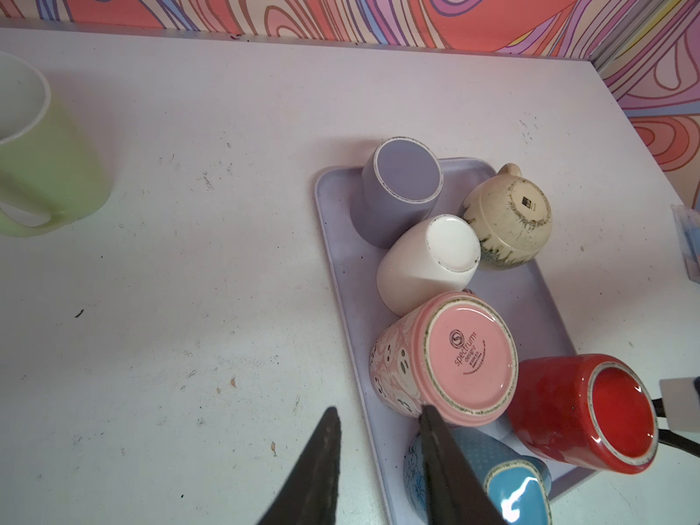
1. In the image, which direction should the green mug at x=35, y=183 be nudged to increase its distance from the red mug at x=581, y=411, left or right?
left
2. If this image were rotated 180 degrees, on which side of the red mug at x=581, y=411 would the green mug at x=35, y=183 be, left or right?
right
